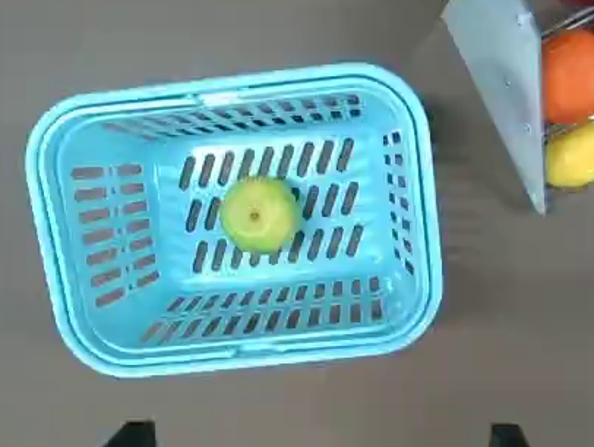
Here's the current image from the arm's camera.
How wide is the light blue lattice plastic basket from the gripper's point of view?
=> 32.3 centimeters
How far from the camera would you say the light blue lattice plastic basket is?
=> 49.6 centimeters
